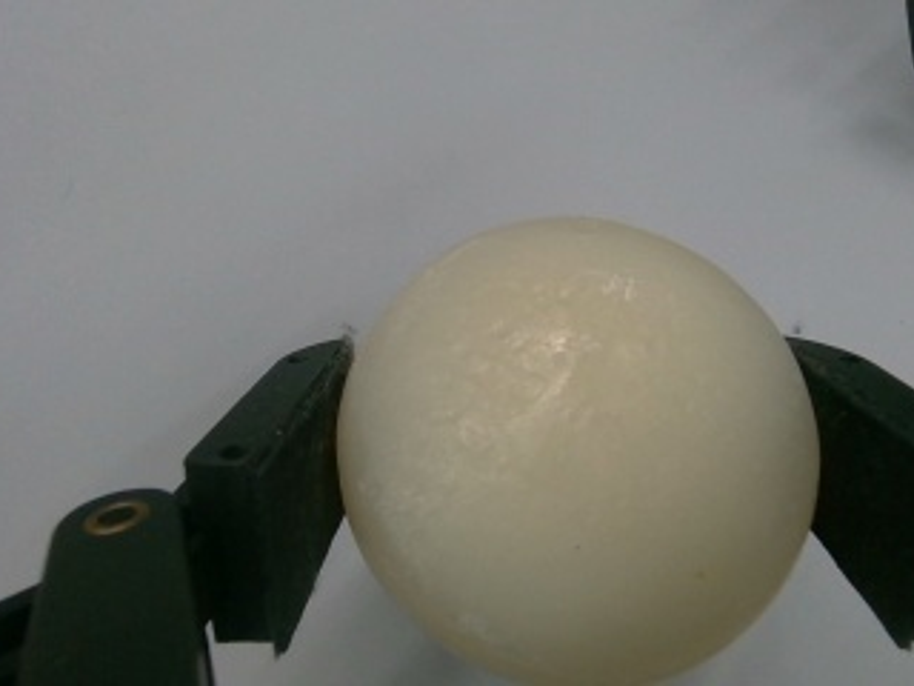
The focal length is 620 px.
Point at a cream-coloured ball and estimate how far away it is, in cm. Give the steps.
Pixel: (581, 447)
Opposite edges: (410, 286), (747, 624)
Size in pixels = sqrt((747 - 410)**2 + (624 - 286)**2) = 477 px
Actual size ~ 5.9 cm
Depth = focal length * actual size / size in pixels = 620 * 5.9 / 477 = 7.7 cm
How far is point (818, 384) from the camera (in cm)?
8.6
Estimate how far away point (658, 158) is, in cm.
20.4
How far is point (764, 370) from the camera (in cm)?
7.8
